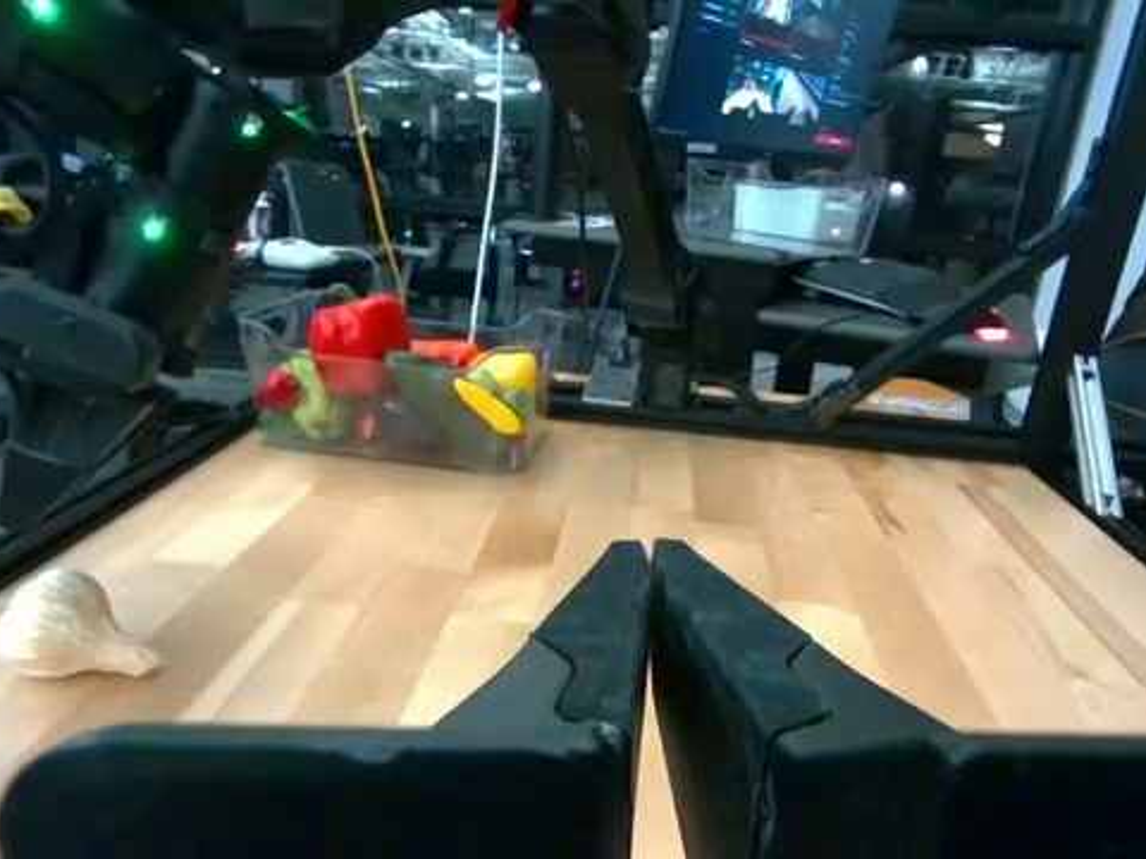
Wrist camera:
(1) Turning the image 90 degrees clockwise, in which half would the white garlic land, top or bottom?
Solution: Top.
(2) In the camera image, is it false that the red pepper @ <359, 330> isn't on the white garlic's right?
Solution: Yes.
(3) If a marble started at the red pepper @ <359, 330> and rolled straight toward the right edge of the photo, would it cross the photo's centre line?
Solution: Yes.
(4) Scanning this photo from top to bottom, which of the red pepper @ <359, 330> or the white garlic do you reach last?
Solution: The white garlic.
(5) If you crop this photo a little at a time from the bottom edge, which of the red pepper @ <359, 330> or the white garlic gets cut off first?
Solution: The white garlic.
